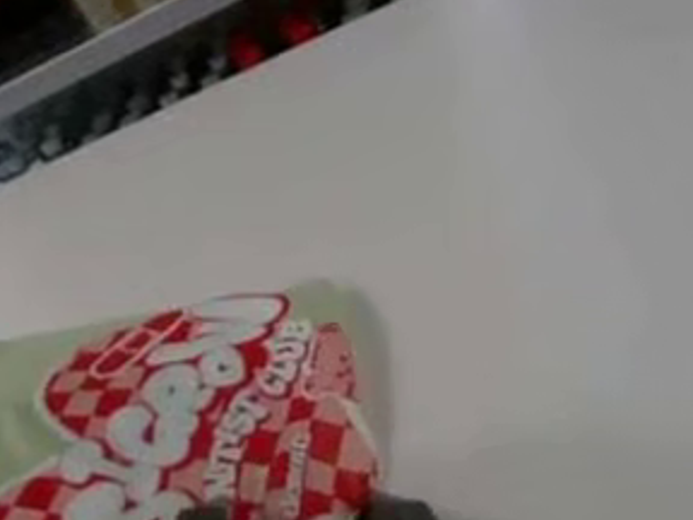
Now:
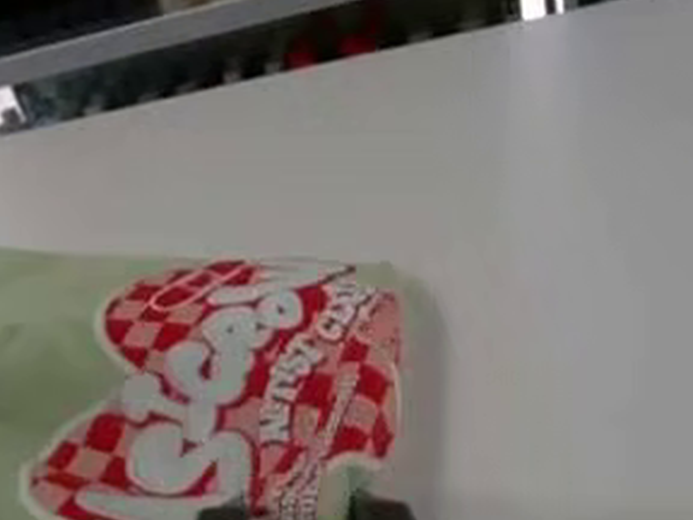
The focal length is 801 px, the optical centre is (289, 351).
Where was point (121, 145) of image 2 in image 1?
[71, 194]
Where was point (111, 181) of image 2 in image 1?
[68, 236]
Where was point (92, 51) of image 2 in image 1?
[34, 88]
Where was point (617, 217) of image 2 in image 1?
[586, 178]
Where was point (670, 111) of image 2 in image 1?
[621, 47]
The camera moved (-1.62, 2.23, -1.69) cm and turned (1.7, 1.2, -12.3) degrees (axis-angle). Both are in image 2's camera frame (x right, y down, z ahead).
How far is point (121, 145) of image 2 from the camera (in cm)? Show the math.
Match in image 1: (71, 194)
Lens distortion: small
With the camera's turn undone = (71, 194) rotated by (-1.7, -1.2, 12.3) degrees = (90, 173)
Disparity in x = 90 − 121 = -31 px
Pixels from centre = 90 − 289 = -199 px
Depth = (focal length × move right − pixels from centre × move ahead) ÷ disparity = (801 × (-1.62) − (-199) × (-1.69)) ÷ (-31) = (-1297.62 − 336.31) ÷ (-31) = -1633.93 ÷ (-31) = 52.7 cm
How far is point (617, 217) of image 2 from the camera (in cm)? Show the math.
Match in image 1: (586, 178)
Lens distortion: small
With the camera's turn undone = (586, 178) rotated by (-1.7, -1.2, 12.3) degrees = (593, 268)
Disparity in y = 268 − 217 = 51 px
Pixels from centre = 268 − 351 = -83 px
Depth = (focal length × move down − pixels from centre × move ahead) ÷ disparity = (801 × 2.23 − (-83) × (-1.69)) ÷ 51 = (1786.23 − 140.27) ÷ 51 = 1645.96 ÷ 51 = 32.3 cm
